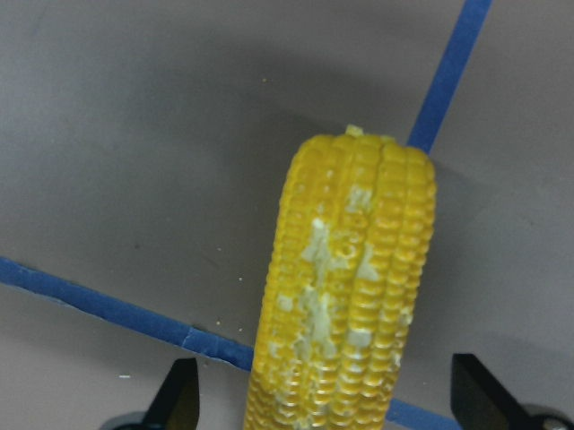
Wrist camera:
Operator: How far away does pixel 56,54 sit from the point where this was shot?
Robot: 15.7cm
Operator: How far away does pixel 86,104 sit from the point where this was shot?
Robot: 16.0cm
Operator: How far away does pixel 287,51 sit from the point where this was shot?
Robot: 15.9cm
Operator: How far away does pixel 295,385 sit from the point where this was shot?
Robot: 12.7cm
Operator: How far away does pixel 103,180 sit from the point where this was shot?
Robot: 16.3cm
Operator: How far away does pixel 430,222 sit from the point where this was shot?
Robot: 12.3cm
